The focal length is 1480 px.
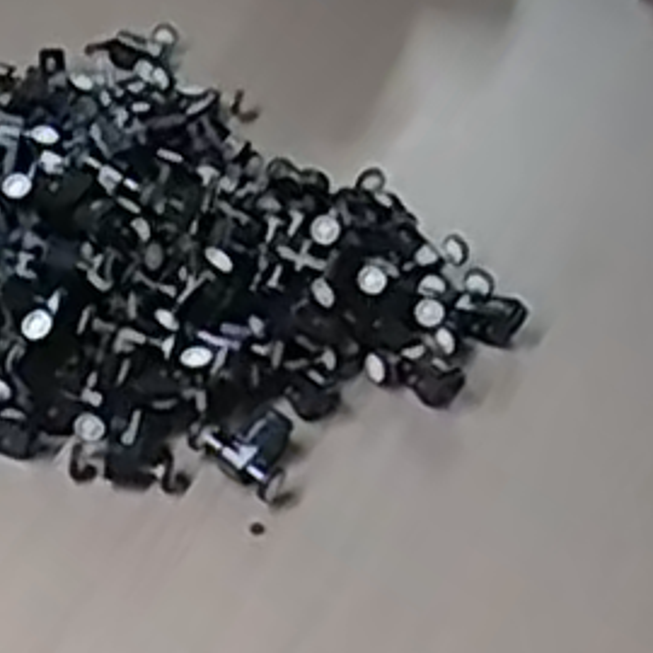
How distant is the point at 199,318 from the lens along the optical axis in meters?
0.467

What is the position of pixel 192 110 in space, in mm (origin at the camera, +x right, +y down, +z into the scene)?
(-47, -76, 519)

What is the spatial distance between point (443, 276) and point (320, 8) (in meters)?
0.264

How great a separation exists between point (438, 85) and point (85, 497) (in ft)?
1.193

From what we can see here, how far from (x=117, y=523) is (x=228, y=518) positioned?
33mm

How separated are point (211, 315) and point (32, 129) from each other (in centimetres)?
10.5

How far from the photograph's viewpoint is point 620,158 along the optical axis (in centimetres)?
72.5

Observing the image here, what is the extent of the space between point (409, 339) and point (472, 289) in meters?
0.036

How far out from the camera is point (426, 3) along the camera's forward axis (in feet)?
2.267

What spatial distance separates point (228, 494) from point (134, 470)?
2.9 centimetres

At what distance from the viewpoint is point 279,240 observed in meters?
0.476

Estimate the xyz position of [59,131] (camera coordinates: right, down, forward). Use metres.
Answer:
(-0.095, -0.069, 0.520)

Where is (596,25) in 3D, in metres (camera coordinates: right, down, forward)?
(0.124, -0.140, 0.702)

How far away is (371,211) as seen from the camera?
0.533 meters

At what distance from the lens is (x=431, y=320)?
49.5 cm

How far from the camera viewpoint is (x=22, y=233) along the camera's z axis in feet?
1.567

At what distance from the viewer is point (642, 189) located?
28.69 inches

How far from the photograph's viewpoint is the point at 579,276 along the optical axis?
75.2 cm
